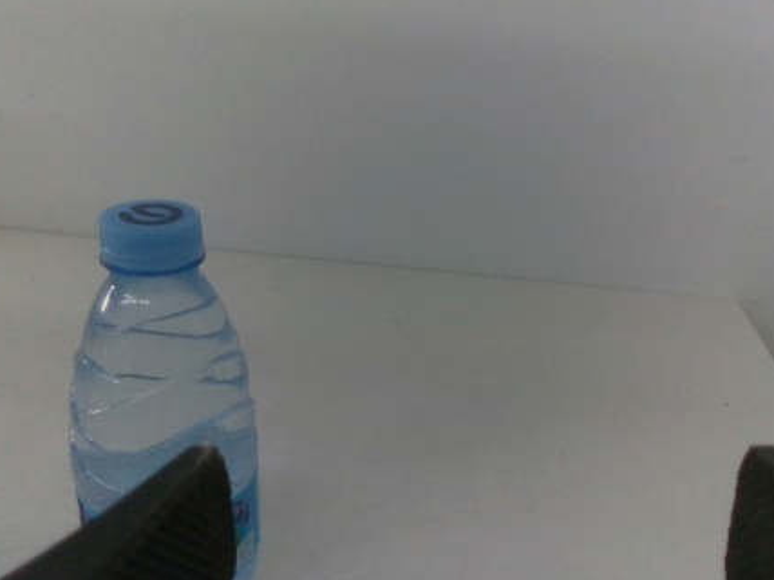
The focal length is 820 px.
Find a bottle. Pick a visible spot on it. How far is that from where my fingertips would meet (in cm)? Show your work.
Where the fingertips would meet: at (477, 513), depth ≈ 11.9 cm
Bottle: at (160, 391), depth ≈ 27.4 cm
Forward = object depth - fingertip depth = 27.4 - 11.9 = 15.5 cm
Right of the fingertips ≈ -9.7 cm
Down from the fingertips ≈ 0.1 cm
Straight-line distance = √(forward² + right² + down²) = √(15.5² + (-9.7)² + 0.1²) = 18.3 cm
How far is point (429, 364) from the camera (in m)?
0.53
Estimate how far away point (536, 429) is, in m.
0.47
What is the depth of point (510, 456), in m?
0.44
